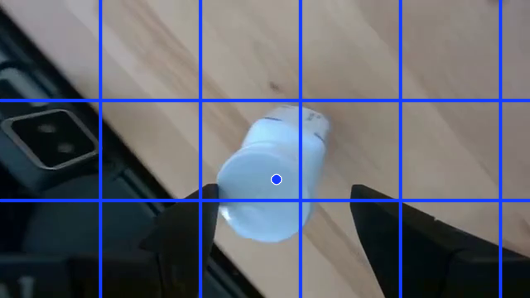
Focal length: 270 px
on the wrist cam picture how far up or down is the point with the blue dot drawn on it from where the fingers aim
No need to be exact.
0.01 m up
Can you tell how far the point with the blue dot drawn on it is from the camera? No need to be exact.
Approximately 0.10 m
